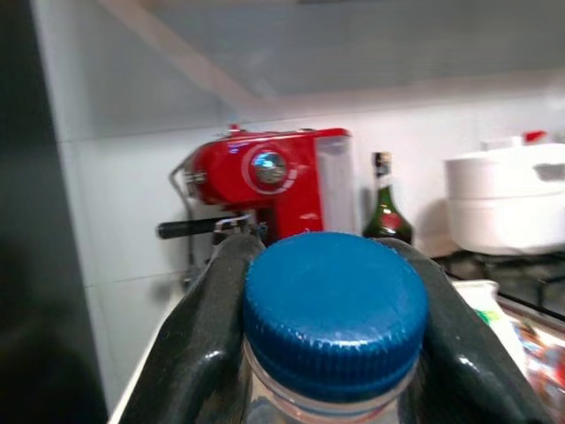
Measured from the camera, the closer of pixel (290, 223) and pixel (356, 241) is pixel (356, 241).
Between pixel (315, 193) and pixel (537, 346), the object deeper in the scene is pixel (315, 193).
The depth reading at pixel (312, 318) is 57 millimetres.
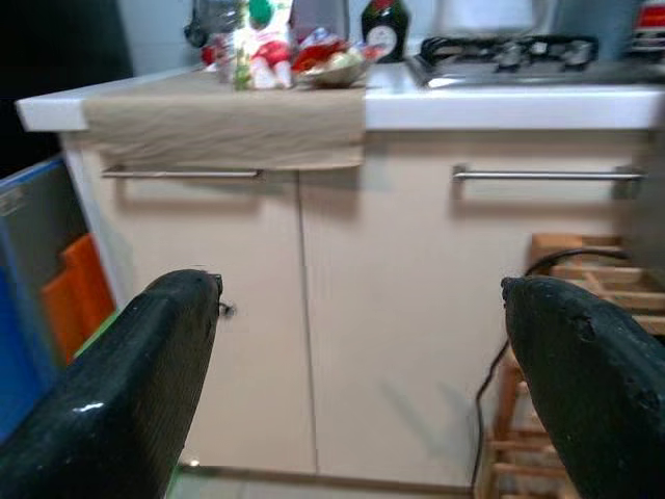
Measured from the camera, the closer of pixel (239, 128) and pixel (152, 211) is pixel (239, 128).
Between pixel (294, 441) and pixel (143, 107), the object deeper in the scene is pixel (294, 441).
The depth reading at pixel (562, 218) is 492 millimetres.
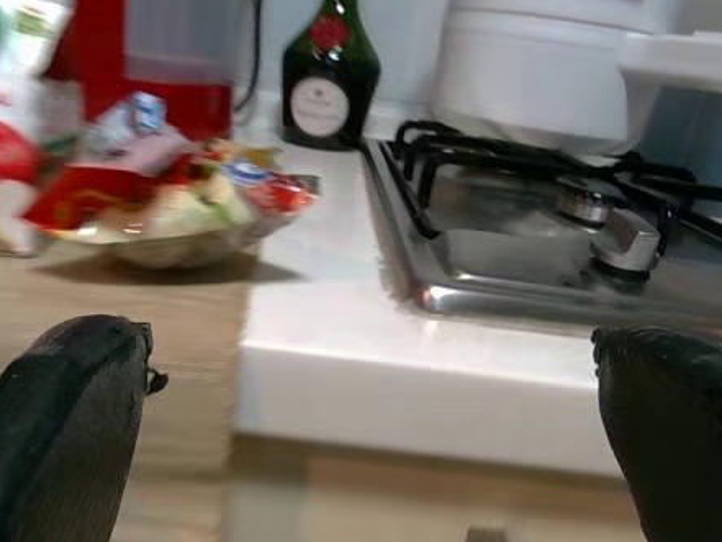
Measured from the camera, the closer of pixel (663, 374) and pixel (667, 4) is pixel (663, 374).
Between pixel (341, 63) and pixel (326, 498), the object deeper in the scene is pixel (341, 63).
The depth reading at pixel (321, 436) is 235 millimetres.
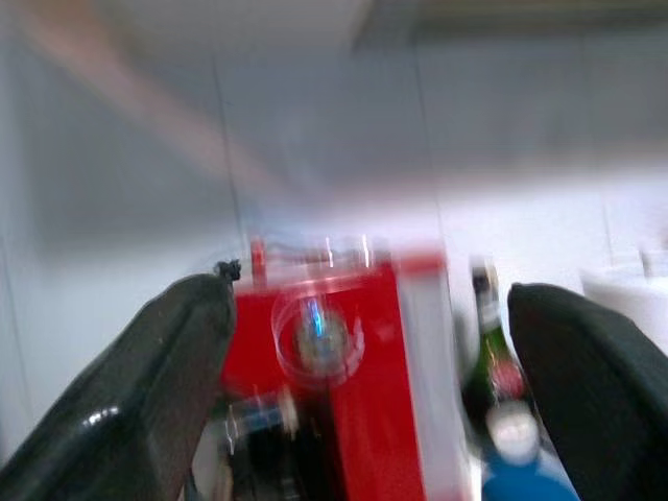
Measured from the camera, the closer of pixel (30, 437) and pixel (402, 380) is pixel (30, 437).
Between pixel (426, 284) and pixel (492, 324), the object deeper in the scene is pixel (492, 324).
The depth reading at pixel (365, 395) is 369 millimetres.
